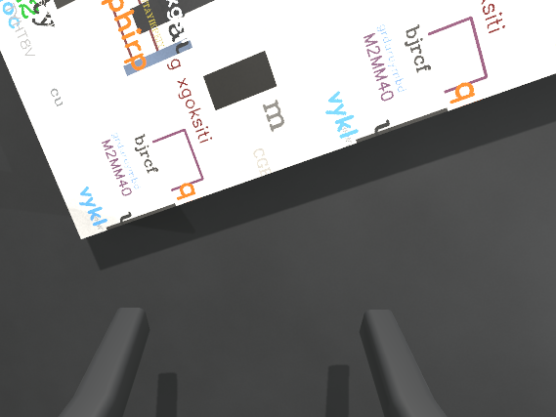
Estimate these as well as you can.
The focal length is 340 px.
Report the depth value at the book at (266, 51). Measure in cm. Roughly is fine.
=> 13cm from the camera.
Check if pixel (322, 139) is closer to camera than pixel (203, 200). Return a boolean.
=> True
How much is the distance from the book at (266, 51) to pixel (56, 132)? Measure in cm. Roughly is fine.
=> Just about 9cm.
Quick one: depth of pixel (56, 132)? Measure in cm. Roughly is fine.
=> Around 14cm.
